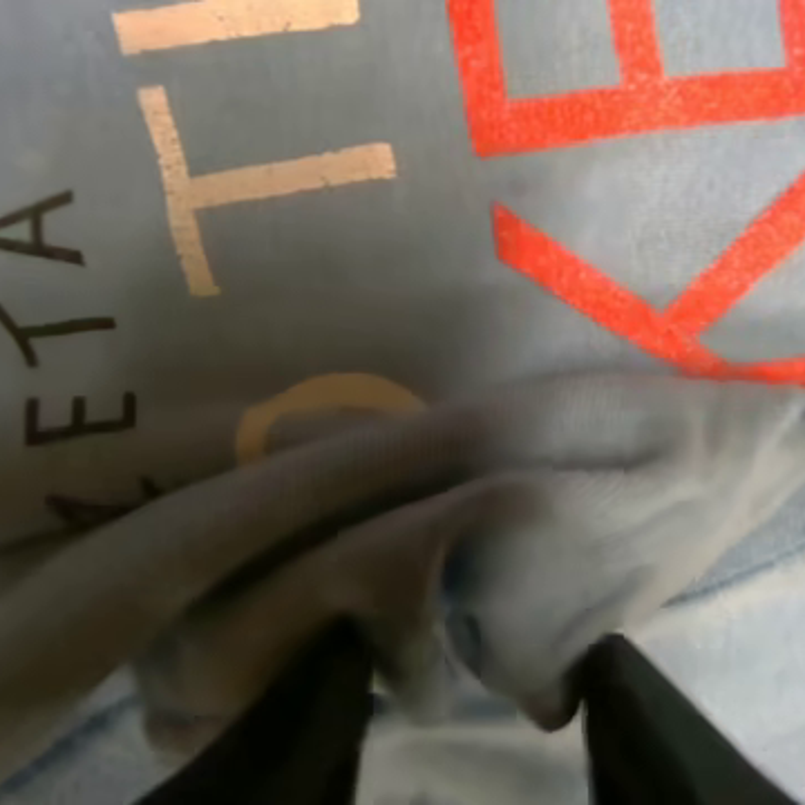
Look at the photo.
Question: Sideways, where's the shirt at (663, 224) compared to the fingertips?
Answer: right: 0.028 m

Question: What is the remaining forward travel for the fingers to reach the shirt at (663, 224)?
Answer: 0.042 m

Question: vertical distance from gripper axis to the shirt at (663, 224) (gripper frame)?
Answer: up: 0.048 m

